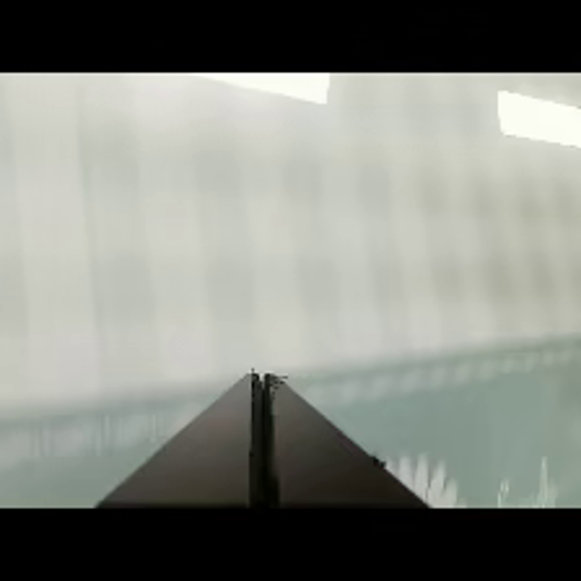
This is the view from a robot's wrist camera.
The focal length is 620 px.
Prompt: Ranking the spot at pixel (211, 351) and the spot at pixel (304, 234) by distance from the camera, which comes out farther?
Response: The spot at pixel (304, 234)

Prompt: How far is the spot at pixel (68, 457) from me, looking through this camera?
Response: Roughly 34.3cm

Prompt: Hey, which is nearer the camera, the spot at pixel (175, 333) or the spot at pixel (55, 442)?
Response: The spot at pixel (55, 442)

Prompt: Is the spot at pixel (473, 260) at less than 20cm from the camera? True or false?
Response: False

Prompt: Find the distance between the spot at pixel (442, 447) and the camera.
Response: Roughly 51.3cm

